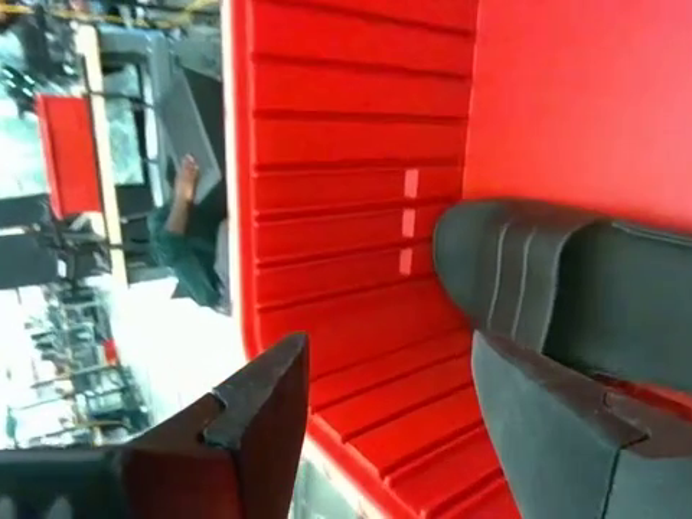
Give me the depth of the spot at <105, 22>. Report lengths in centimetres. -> 236.0
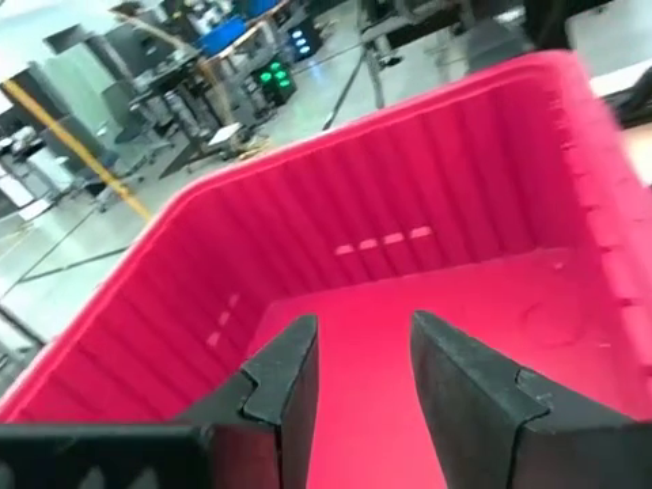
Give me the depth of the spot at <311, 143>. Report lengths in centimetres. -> 44.8
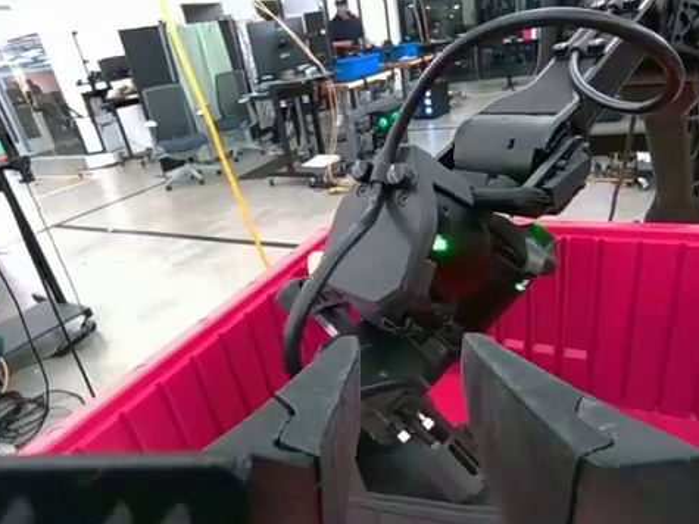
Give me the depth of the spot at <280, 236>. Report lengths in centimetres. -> 335.6
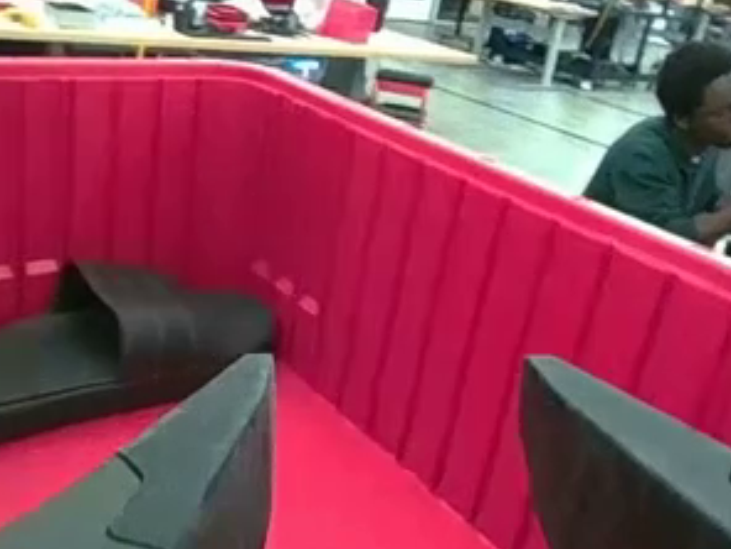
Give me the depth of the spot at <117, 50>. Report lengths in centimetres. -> 221.9
